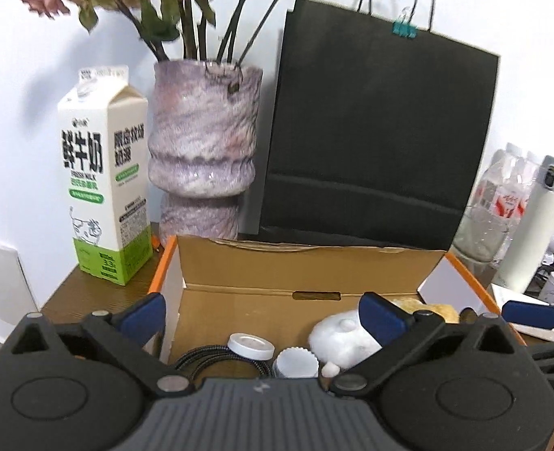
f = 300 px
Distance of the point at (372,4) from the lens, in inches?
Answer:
12.7 in or so.
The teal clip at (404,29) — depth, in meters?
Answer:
About 0.264 m from the camera.
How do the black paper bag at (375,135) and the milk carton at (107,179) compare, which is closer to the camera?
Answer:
The nearer one is the milk carton.
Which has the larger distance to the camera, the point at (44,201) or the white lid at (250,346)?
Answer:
The point at (44,201) is deeper.
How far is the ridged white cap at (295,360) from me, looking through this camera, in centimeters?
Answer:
Approximately 24.0 cm.
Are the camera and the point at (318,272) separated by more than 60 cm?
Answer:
no
